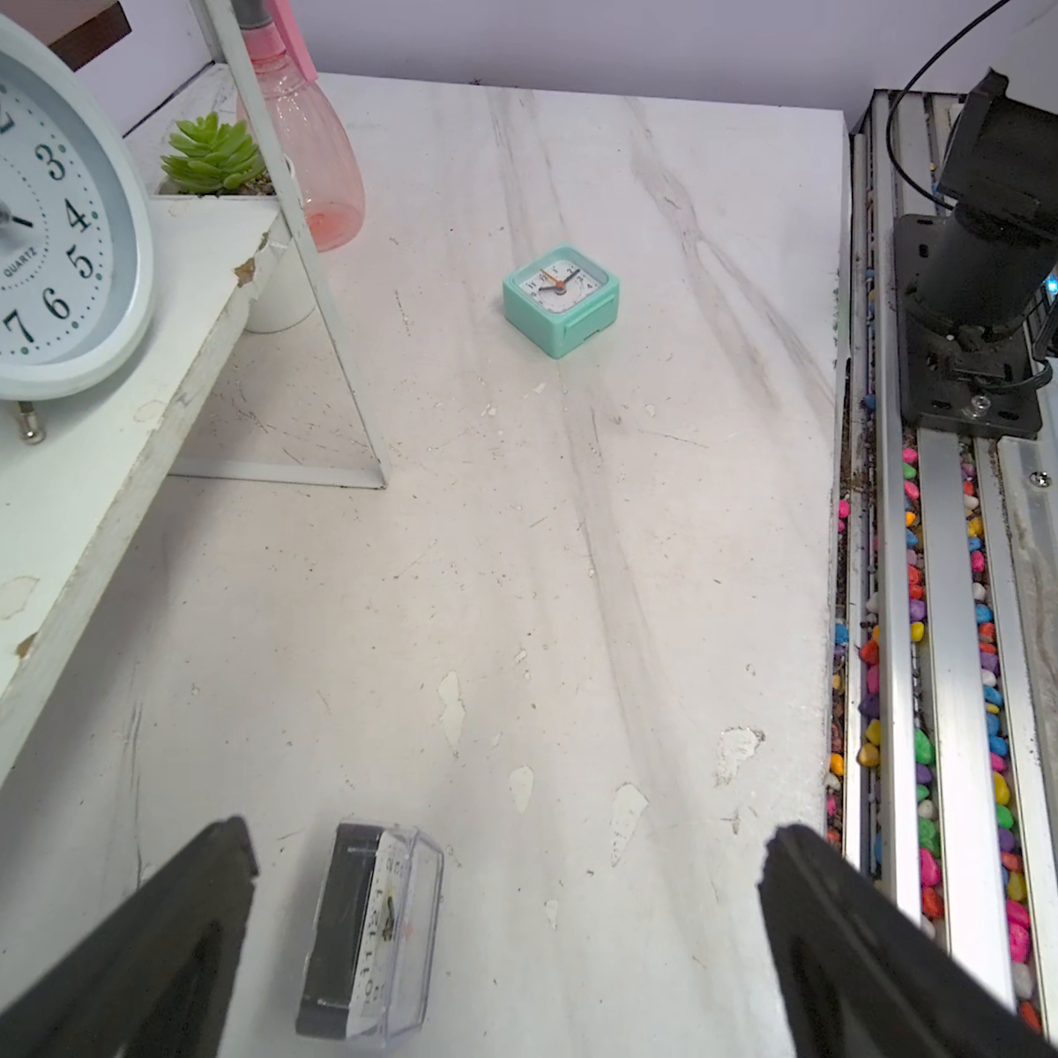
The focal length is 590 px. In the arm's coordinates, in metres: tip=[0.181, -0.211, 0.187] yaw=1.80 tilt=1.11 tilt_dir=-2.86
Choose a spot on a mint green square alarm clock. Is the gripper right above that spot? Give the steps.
Mint green square alarm clock: pixel (561, 292)
Spot straight below the gripper: (561, 936)
Gap right in the picture ≈ 0.016 m
Gap up in the picture ≈ 0.346 m
Picture right, in the arm's axes = (cos(yaw), sin(yaw)) = (cos(1.80), sin(1.80)) = (-0.227, 0.974)
Picture up, in the arm's axes = (-sin(yaw), cos(yaw)) = (-0.974, -0.227)
Move = gap right × picture right + gap up × picture up = 0.016 × (-0.227, 0.974) + 0.346 × (-0.974, -0.227) = (-0.341, -0.063) m
Goal = tip + move = (0.181, -0.211) + (-0.341, -0.063) = (-0.160, -0.274) m
Length of the move = √((-0.341)² + (-0.063)²) = 0.347 m
Lined up (within 0.02 m)? 0.347 ≥ 0.02, so no
